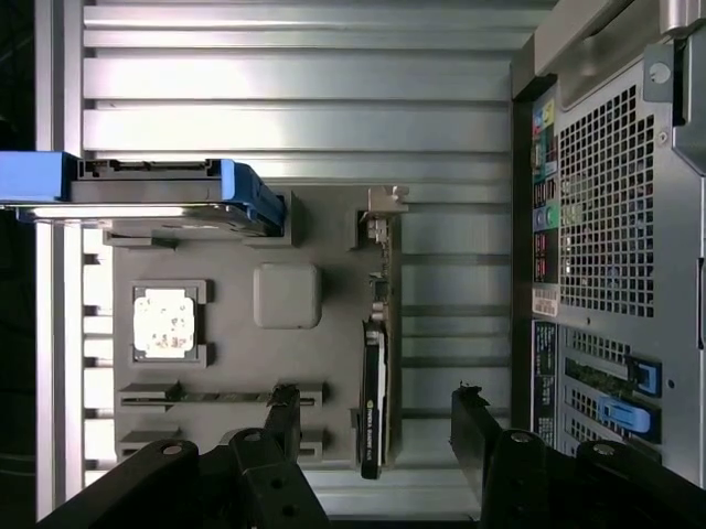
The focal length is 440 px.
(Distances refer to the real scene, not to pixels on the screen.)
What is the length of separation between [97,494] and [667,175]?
0.23 metres

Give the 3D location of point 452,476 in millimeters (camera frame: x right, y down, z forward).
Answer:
(78, 160, 335)

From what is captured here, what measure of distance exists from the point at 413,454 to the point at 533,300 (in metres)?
0.15

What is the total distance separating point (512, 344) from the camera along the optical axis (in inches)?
12.60

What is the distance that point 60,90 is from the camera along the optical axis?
1.100 ft

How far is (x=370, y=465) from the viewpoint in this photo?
0.26 m

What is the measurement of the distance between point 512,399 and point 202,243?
25.9cm

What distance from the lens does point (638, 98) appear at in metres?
0.20

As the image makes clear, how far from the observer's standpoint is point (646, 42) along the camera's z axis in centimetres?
19.4

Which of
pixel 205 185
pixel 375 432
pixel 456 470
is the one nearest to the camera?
pixel 205 185

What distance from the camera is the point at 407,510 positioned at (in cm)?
33.5

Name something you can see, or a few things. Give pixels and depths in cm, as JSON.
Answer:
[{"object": "gpu", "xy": [376, 332], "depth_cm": 25.7}]

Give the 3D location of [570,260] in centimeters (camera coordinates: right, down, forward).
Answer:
(13.4, -0.6, 26.5)

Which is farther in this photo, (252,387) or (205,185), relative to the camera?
(252,387)

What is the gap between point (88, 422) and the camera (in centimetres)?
33.5

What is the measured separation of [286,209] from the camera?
290 mm

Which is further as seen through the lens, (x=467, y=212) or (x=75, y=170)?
(x=467, y=212)

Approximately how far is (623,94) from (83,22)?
14.98 inches
